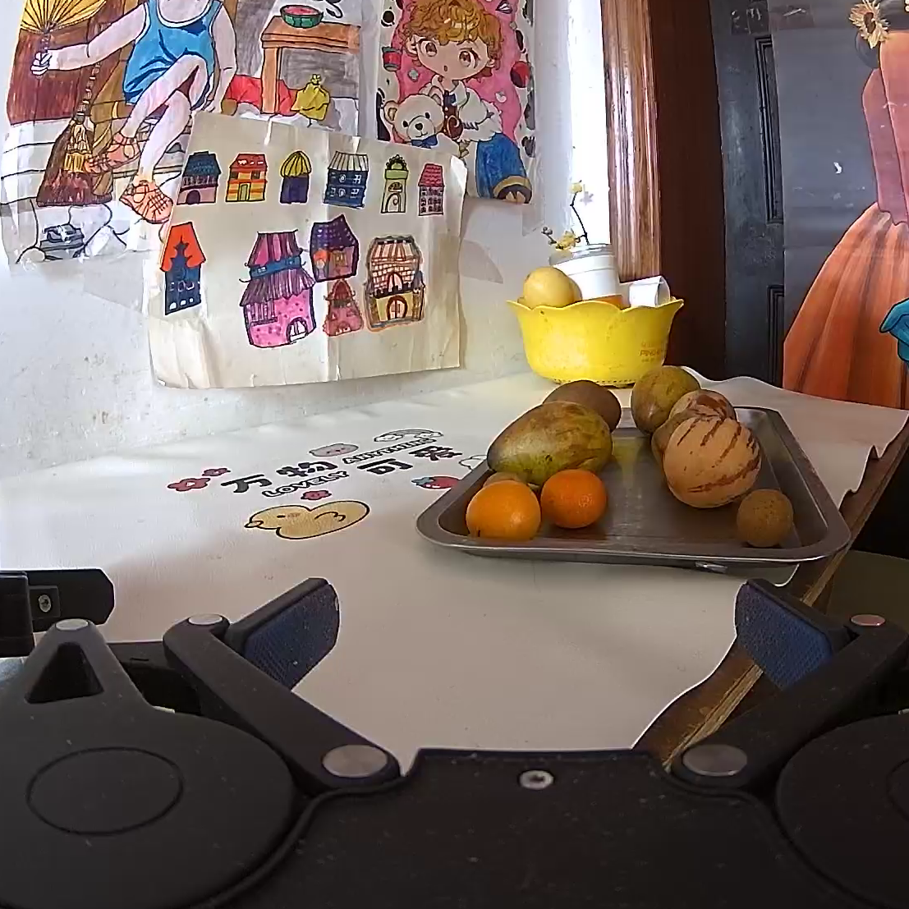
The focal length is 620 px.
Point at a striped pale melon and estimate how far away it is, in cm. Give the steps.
Position in the image: (714, 457)
Edges: (663, 456), (760, 468)
Apparent size = √((760 − 663)² + (468 − 456)²) = 98 px
Physical size ≈ 5.3 cm
Distance from the camera = focal length × physical size / apparent size = 620 × 5.3 / 98 = 33.5 cm
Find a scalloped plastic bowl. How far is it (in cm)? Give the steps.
Position in the image: (600, 342)
Edges: (524, 344), (667, 342)
Apparent size = √((667 − 524)² + (344 − 342)²) = 143 px
Physical size ≈ 16.5 cm
Distance from the camera = focal length × physical size / apparent size = 620 × 16.5 / 143 = 71.5 cm
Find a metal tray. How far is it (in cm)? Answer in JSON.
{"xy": [645, 524], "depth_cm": 31.5}
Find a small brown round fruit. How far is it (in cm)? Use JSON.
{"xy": [764, 521], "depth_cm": 26.5}
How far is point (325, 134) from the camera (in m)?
0.54
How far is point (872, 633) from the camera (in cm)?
8.0
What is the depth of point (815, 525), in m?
0.27
